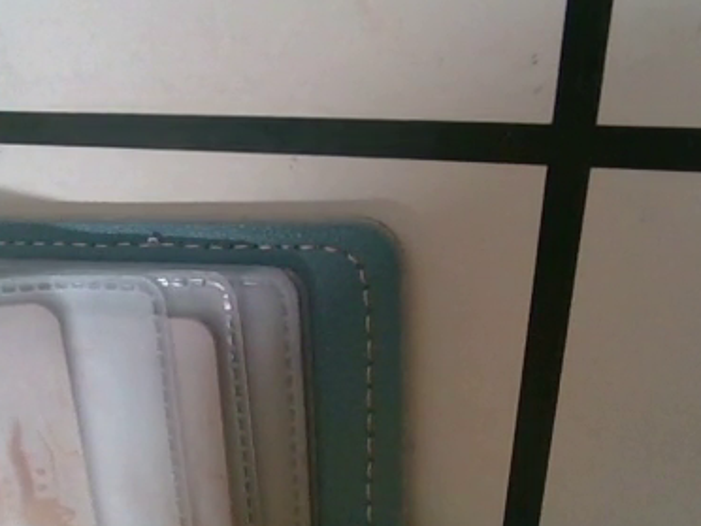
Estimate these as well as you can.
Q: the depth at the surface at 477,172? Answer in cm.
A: 7.8 cm
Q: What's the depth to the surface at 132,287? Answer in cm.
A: 8.1 cm
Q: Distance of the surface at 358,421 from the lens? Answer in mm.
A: 84 mm
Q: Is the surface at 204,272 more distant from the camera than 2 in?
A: yes
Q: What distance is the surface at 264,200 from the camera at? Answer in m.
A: 0.084 m
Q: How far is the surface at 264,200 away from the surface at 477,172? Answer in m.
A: 0.023 m
